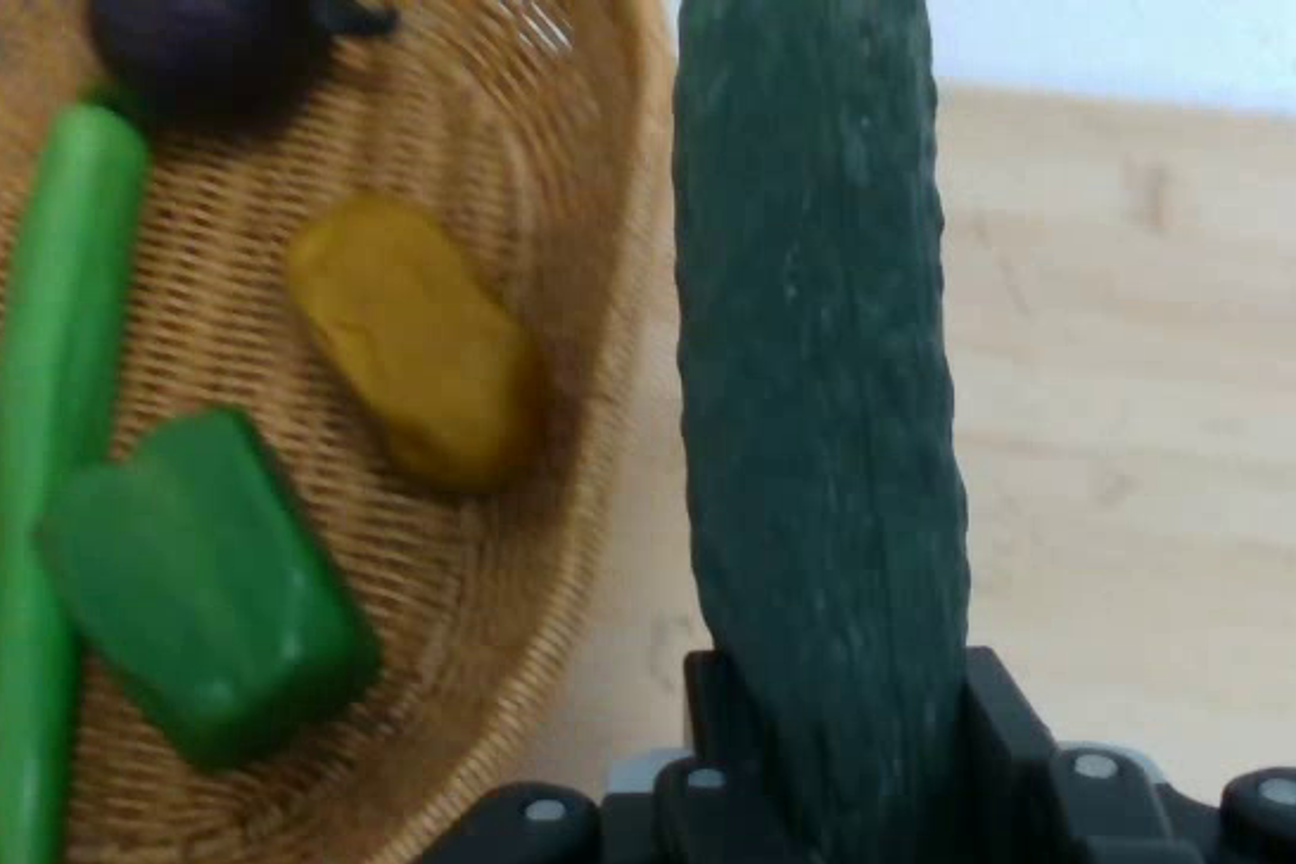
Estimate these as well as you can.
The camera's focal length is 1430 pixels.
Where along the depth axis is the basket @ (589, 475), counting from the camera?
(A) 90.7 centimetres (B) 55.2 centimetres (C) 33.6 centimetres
(C) 33.6 centimetres
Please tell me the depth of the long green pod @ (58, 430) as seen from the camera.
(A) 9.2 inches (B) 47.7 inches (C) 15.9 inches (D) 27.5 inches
(C) 15.9 inches
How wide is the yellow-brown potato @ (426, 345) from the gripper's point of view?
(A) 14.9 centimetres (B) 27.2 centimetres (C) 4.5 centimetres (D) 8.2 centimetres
(C) 4.5 centimetres
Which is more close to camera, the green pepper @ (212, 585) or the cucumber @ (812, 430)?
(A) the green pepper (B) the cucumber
(B) the cucumber
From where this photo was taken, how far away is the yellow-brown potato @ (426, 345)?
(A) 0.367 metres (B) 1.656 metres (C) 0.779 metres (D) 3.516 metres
(A) 0.367 metres
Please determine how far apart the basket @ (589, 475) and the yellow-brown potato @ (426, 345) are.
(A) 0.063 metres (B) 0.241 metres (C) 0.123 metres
(A) 0.063 metres
